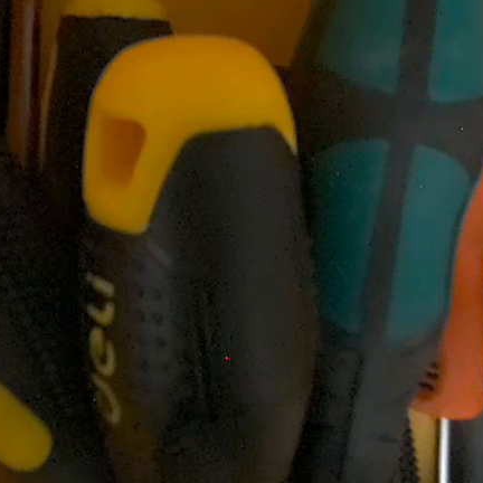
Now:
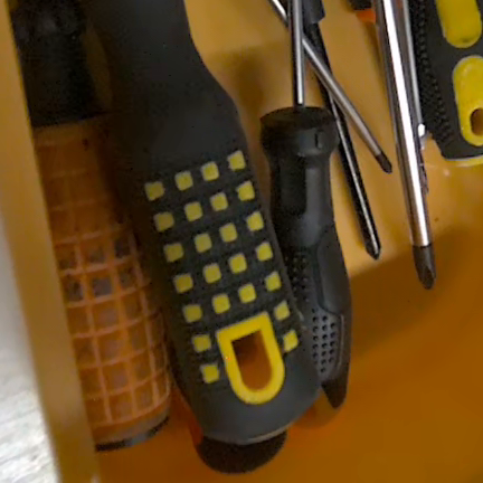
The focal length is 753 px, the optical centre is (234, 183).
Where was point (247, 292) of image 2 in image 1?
out of view
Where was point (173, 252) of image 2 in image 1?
out of view
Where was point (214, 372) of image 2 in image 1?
out of view
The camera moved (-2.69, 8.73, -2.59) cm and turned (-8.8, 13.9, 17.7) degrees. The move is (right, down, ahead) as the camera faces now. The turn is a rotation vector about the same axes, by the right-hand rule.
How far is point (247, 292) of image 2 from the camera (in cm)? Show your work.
Same point in image 1: out of view, so can't triangulate
Depth ~ 14.0 cm
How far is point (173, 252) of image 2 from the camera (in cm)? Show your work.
Same point in image 1: out of view, so can't triangulate
Depth ~ 13.8 cm
